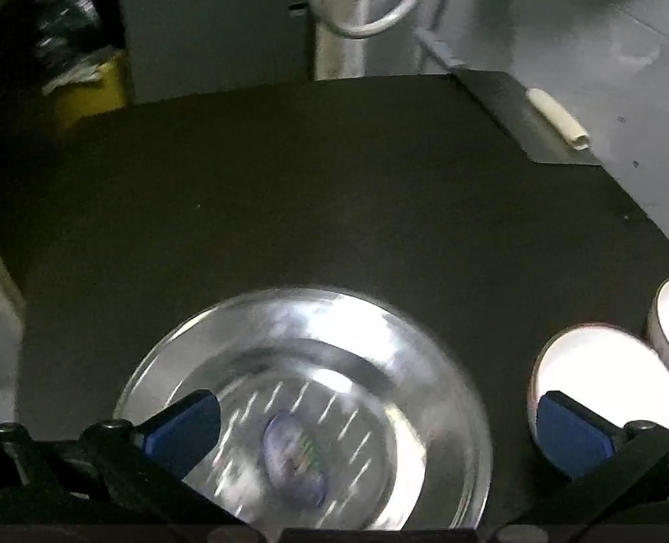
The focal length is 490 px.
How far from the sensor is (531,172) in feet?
1.310

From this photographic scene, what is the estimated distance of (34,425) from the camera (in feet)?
0.742

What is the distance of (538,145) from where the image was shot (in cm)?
42.5

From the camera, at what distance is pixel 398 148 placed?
16.13 inches

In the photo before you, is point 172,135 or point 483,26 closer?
point 172,135

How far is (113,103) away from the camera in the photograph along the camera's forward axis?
1487 millimetres

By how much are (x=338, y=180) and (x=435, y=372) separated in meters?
0.195

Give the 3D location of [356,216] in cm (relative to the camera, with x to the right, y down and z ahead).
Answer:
(1.5, -3.9, 34.7)

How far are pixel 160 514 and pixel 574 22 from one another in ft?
1.693

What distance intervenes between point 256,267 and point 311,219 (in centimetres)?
5.8

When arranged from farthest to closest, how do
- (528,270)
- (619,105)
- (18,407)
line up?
1. (619,105)
2. (528,270)
3. (18,407)

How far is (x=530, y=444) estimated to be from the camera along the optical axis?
0.758 ft

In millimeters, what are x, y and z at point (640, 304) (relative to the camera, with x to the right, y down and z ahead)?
(216, 24, 299)

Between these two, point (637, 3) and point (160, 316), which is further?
point (637, 3)

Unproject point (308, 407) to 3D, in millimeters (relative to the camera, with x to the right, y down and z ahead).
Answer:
(-13, 66, 233)

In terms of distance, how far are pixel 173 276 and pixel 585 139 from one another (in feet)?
1.281

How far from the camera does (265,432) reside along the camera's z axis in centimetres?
22.5

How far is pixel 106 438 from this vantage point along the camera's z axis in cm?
9.2

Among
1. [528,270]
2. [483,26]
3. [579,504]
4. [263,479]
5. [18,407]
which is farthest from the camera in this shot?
[483,26]

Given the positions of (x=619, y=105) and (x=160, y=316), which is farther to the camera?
(x=619, y=105)

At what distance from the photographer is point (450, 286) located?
305 mm

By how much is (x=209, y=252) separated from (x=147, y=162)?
12.7cm

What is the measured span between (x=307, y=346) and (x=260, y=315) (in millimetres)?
28
